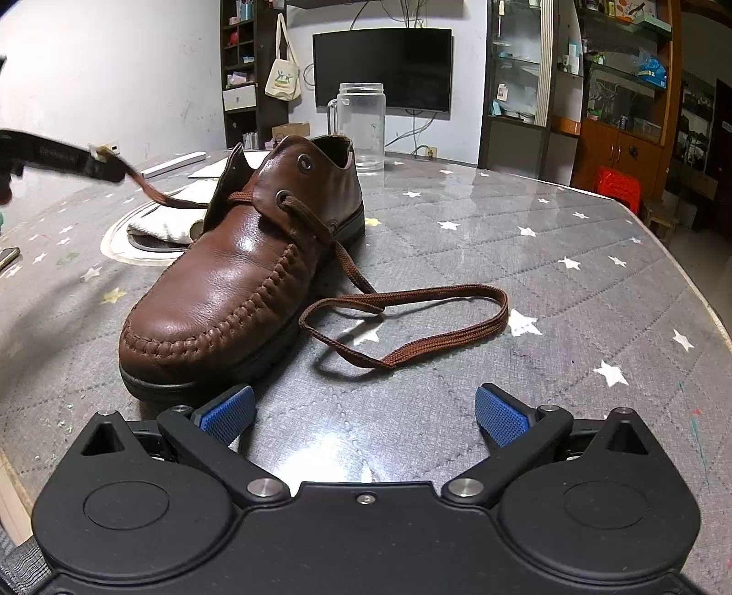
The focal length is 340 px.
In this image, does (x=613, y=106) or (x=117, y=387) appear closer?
(x=117, y=387)

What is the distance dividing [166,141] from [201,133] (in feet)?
1.10

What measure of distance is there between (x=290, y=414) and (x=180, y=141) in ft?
8.49

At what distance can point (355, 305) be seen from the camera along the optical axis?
19.7 centimetres

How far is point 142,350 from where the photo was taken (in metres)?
0.12

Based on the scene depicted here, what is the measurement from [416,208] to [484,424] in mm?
282

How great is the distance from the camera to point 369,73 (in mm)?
2024

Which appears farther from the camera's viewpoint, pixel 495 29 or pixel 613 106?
pixel 613 106

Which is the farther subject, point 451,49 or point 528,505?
point 451,49

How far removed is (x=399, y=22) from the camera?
1.76m

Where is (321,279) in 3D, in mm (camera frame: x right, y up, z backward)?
(-29, 17, -237)

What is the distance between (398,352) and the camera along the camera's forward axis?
0.17 metres

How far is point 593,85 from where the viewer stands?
5.096 feet

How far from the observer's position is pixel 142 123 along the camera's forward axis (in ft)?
5.52

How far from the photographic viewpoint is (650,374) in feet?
0.52

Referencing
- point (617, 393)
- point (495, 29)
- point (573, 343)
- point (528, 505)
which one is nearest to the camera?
point (528, 505)

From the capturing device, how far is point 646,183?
63.72 inches

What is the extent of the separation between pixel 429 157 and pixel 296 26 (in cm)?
151.9

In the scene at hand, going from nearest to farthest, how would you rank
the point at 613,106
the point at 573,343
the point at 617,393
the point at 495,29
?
1. the point at 617,393
2. the point at 573,343
3. the point at 495,29
4. the point at 613,106

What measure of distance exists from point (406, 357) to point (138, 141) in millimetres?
2418

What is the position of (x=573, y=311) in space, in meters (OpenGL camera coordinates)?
(0.149, -0.005, -0.212)

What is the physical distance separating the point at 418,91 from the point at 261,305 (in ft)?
7.80

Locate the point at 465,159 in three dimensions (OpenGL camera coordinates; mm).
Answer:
(696, 1001, -2149)
